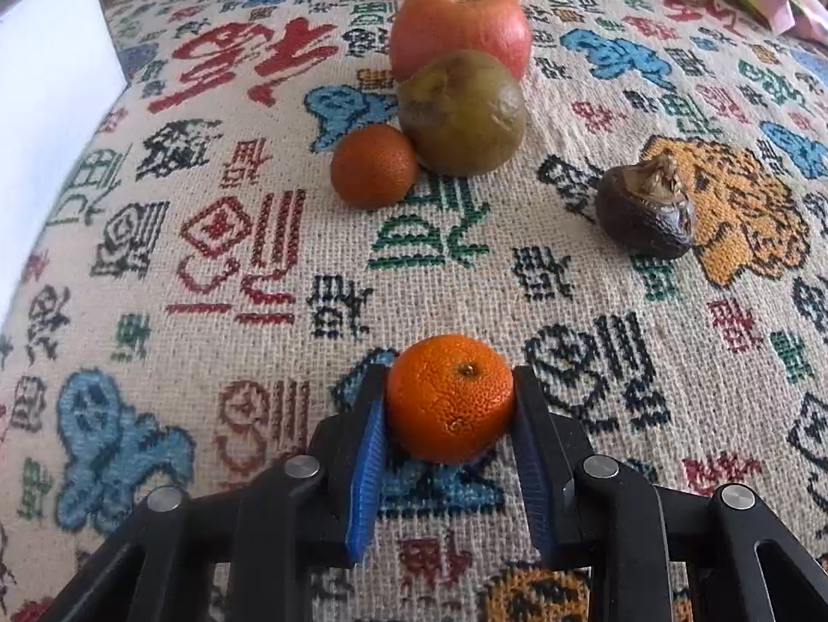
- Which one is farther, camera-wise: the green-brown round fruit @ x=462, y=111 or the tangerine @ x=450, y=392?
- the green-brown round fruit
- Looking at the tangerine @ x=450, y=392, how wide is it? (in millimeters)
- 30 mm
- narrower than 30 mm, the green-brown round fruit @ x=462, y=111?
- no
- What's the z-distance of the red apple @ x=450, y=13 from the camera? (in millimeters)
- 180 mm
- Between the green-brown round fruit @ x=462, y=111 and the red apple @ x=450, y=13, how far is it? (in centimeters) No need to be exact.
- 6 cm
